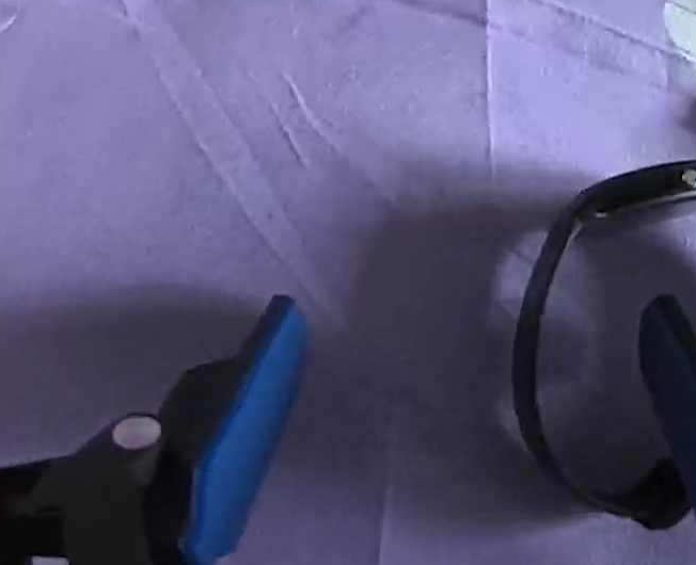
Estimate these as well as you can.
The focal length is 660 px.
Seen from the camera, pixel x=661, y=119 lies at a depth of 139 mm.
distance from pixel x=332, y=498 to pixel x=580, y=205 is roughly 77 mm
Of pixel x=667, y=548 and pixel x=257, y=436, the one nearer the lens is pixel x=257, y=436.
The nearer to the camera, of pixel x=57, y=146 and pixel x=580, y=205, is pixel x=580, y=205.
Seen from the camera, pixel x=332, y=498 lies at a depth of 130 mm.
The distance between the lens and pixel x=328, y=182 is 144 mm.
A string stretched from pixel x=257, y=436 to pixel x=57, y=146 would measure 98 mm.
